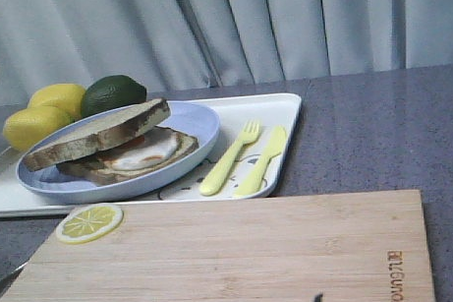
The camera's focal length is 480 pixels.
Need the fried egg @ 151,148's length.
I'd say 8.2 cm.
